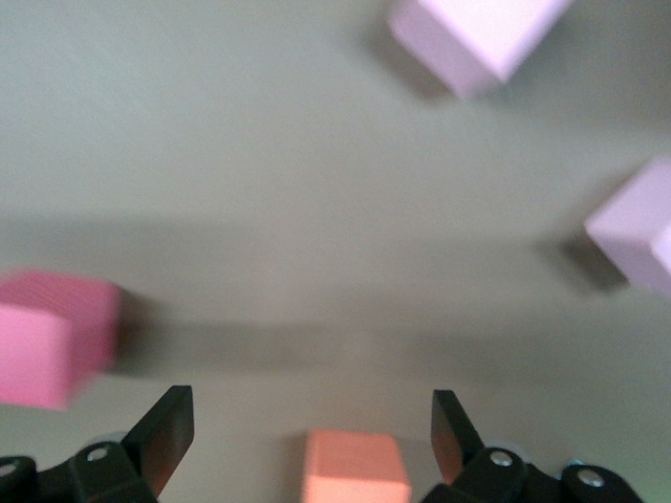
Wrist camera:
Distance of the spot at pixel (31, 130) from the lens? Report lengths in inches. Approx. 9.8 in.
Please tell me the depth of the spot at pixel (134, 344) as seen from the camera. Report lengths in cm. Approx. 28.4 cm.
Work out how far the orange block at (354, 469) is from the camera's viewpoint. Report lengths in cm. Approx. 26.1 cm.
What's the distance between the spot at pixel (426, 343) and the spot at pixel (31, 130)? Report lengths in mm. Approx. 293 mm.
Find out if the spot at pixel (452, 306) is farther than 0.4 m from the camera No.
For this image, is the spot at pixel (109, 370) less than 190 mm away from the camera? No.
